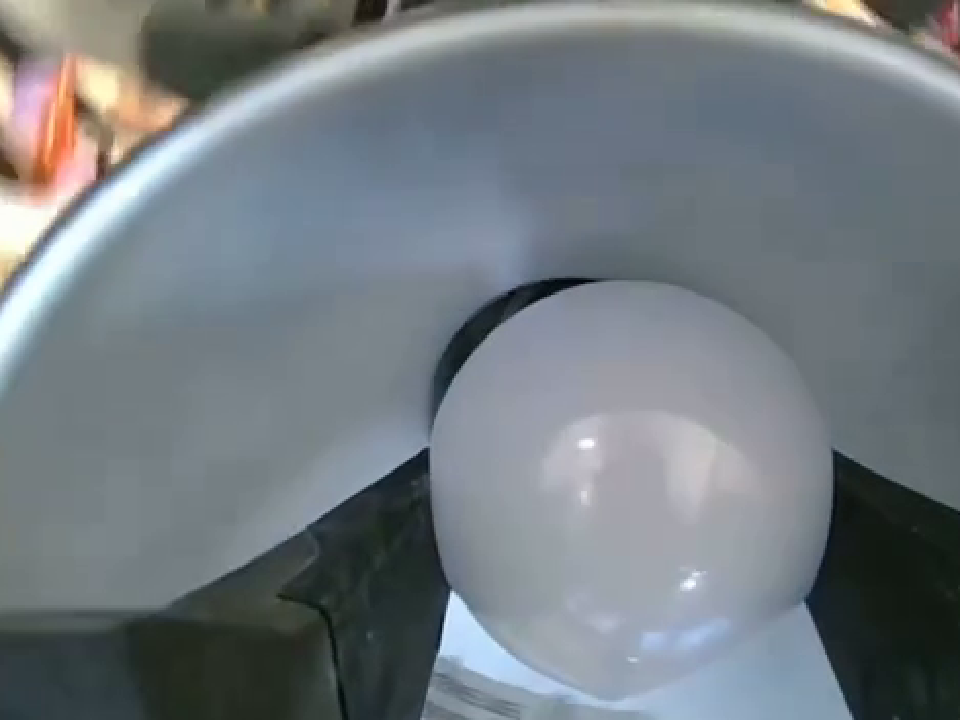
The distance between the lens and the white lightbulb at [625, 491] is 7.5 centimetres.
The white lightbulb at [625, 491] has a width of 5.1 centimetres.
